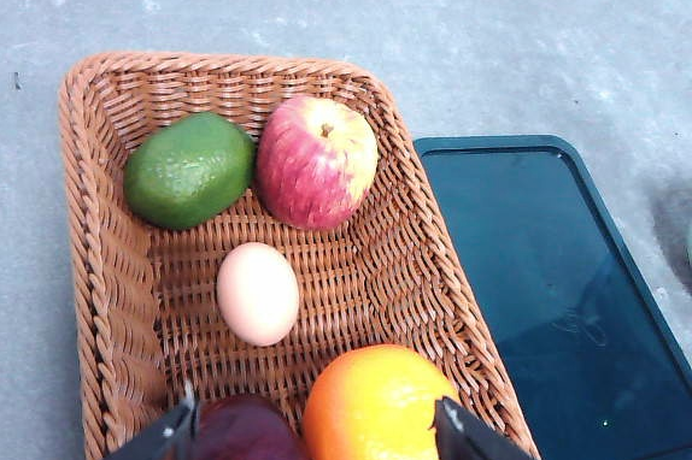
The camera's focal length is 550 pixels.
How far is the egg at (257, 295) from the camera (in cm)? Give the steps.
Actual span: about 5.7 cm
Edge pixels: (257, 242), (257, 345)
Span in the image = 345 - 242 = 103 px
Depth = focal length * actual span / span in the image = 550 * 5.7 / 103 = 30.4 cm
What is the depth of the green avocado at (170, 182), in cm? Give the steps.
Actual span: about 7.7 cm
Edge pixels: (130, 208), (247, 135)
Span in the image = sqrt((247 - 130)^2 + (208 - 135)^2) = 138 px
Depth = focal length * actual span / span in the image = 550 * 7.7 / 138 = 30.7 cm
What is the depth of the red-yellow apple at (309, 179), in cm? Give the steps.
Actual span: about 7.6 cm
Edge pixels: (294, 225), (336, 101)
Span in the image = sqrt((336 - 294)^2 + (225 - 101)^2) = 131 px
Depth = focal length * actual span / span in the image = 550 * 7.6 / 131 = 31.9 cm
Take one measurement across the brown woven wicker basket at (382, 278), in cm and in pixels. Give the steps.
Actual span: about 19.8 cm
Edge pixels: (73, 259), (453, 250)
Span in the image = sqrt((453 - 73)^2 + (259 - 250)^2) = 380 px
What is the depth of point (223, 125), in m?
0.308
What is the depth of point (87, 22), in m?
0.403
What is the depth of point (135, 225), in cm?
30.9
